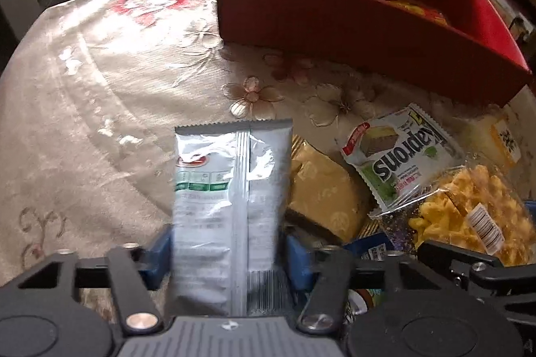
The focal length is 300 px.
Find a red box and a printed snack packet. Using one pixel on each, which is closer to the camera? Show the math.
Red box: pixel (330, 13), depth: about 18.0 cm
Printed snack packet: pixel (232, 169), depth: about 14.7 cm
Depths: 14.7 < 18.0
Closer to the camera: printed snack packet
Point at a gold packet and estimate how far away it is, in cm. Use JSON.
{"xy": [324, 193], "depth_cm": 16.3}
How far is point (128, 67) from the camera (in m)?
0.214
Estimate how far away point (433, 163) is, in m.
0.153
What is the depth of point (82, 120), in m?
0.192
